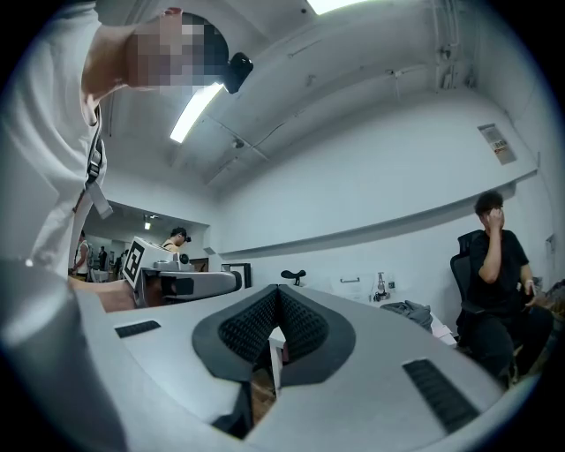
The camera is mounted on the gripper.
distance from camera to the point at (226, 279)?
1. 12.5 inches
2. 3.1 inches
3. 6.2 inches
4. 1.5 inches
3.
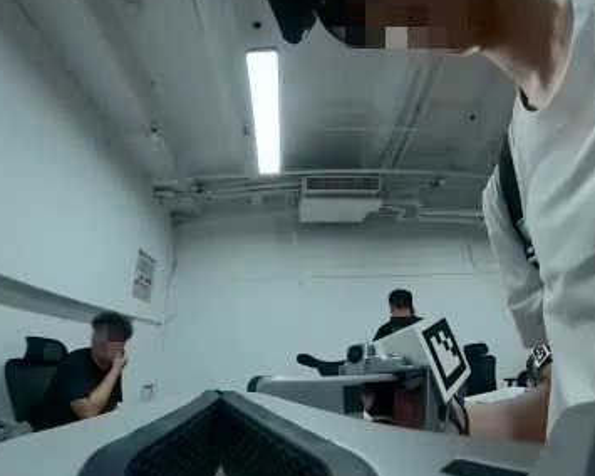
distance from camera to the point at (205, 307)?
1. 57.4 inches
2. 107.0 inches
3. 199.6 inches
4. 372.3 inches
2.
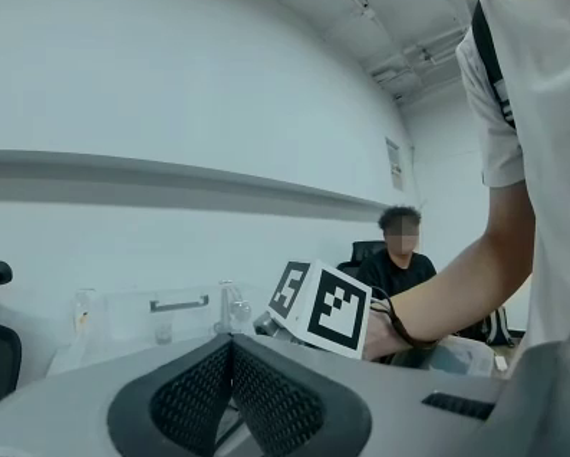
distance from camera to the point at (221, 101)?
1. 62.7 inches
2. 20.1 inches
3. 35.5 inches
3.
